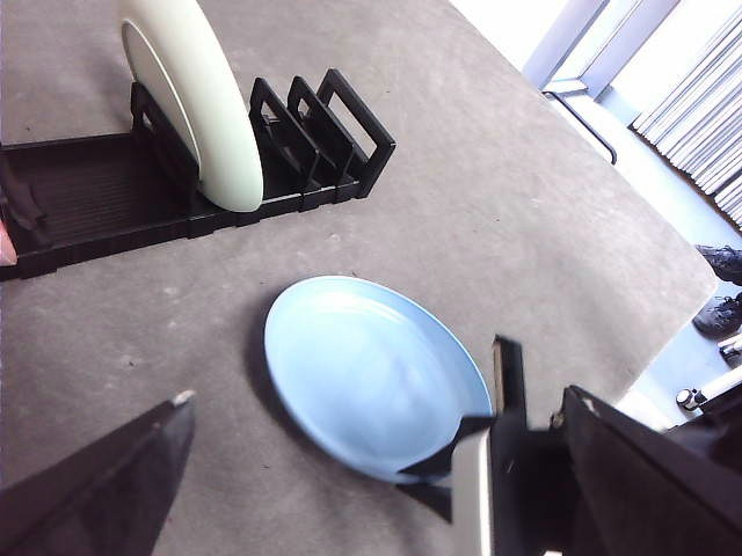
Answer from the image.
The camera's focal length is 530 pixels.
Query: If I want the fingers aimed exactly at the pale white plate near column 198, row 105, how do I shift them without going forward (centimeters)? Return JSON. Count left and down as positive.
Result: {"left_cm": 11.8, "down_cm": -5.6}
Query: Work out how far the light blue plate near column 358, row 371 is from the camera's viewpoint. (Unit: centimeters) Return JSON.
Result: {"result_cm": 44.5}
Query: how far from the black rack near column 93, row 197 are the gripper tips right now
(Unit: centimeters) Return JSON.
Result: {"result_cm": 40.0}
Query: Does the light blue plate near column 358, row 371 lie left or right of the jaws? Return JSON.
Result: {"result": "left"}
Query: From where this photo was taken, how far away is the pale white plate near column 198, row 105 (centimeters)? Return JSON.
Result: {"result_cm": 34.1}
